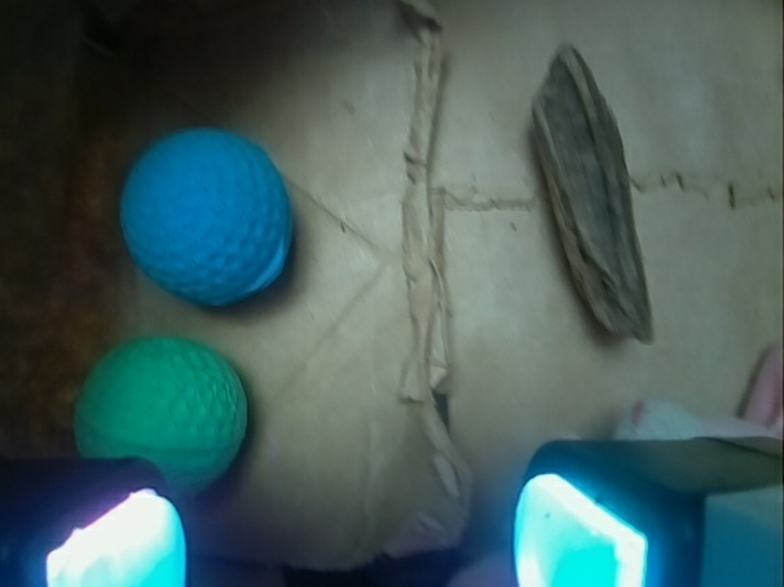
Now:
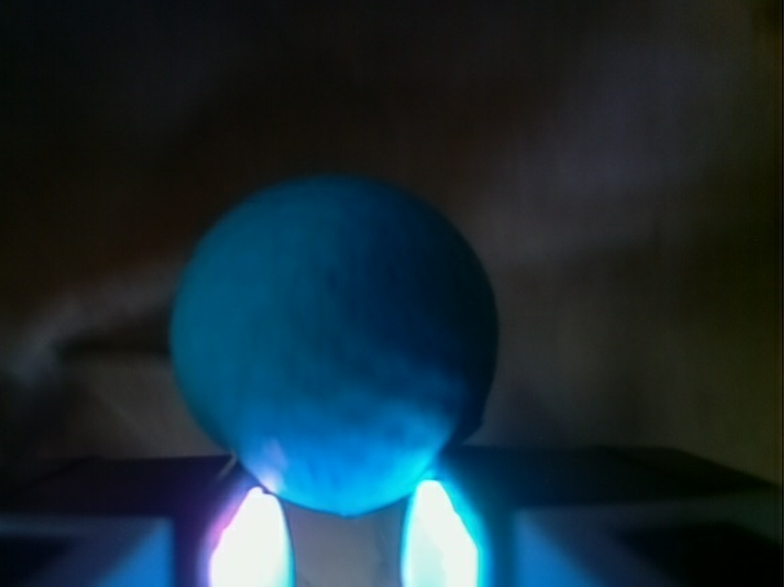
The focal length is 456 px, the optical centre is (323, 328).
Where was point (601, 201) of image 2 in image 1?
out of view
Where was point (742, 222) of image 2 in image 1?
out of view
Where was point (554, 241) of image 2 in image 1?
out of view
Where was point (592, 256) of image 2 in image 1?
out of view
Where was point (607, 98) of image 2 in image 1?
out of view
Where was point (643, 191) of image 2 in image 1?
out of view
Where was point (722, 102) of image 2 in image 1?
out of view
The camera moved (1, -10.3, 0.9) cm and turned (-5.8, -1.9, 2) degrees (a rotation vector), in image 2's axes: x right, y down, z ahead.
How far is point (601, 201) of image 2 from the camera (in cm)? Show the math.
Match in image 1: out of view, so can't triangulate
Depth ≈ 8.5 cm
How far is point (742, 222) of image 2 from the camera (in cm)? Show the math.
Match in image 1: out of view, so can't triangulate
Depth ≈ 8.1 cm
